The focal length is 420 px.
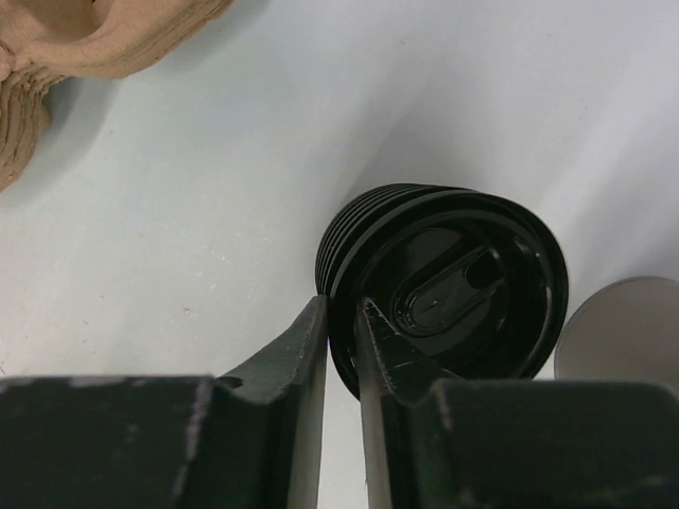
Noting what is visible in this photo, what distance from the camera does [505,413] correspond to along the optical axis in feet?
0.107

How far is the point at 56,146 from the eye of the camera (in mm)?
207

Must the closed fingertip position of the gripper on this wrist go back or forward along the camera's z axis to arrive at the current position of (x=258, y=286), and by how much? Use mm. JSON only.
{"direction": "forward", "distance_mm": 81}

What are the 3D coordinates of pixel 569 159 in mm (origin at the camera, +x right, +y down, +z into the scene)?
(125, -54, 229)

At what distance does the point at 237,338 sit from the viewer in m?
0.235

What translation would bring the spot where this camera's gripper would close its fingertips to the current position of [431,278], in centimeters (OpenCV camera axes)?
(3.5, -0.9, 1.2)

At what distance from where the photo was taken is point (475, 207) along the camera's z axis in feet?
0.476

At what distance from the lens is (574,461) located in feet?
0.100

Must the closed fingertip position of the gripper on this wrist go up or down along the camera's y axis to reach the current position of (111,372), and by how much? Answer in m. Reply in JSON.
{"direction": "down", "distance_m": 0.049}

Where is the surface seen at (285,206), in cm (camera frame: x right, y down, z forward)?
(-3.1, -2.7, 22.2)

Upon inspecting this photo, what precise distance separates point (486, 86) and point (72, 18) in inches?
7.52

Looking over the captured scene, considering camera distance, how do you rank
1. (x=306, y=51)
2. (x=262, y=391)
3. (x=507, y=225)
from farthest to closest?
(x=306, y=51) → (x=507, y=225) → (x=262, y=391)

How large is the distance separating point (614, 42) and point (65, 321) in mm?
333

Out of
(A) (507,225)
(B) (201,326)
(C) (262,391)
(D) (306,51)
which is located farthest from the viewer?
(B) (201,326)

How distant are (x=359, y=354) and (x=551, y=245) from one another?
0.080 metres

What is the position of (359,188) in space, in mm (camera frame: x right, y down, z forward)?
(8, -37, 223)

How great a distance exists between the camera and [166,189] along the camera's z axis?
8.50 inches

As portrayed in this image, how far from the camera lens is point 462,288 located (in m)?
0.164

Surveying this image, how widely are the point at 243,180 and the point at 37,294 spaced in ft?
0.420

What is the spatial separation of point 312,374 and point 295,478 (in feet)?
0.089

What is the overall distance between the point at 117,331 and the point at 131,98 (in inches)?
4.91

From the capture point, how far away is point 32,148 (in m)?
0.167

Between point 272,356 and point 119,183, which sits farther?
point 119,183

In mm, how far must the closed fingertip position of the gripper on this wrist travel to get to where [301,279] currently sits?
85

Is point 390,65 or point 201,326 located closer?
point 390,65

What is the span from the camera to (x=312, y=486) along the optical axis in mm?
102

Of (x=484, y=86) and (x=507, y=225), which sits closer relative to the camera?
(x=507, y=225)
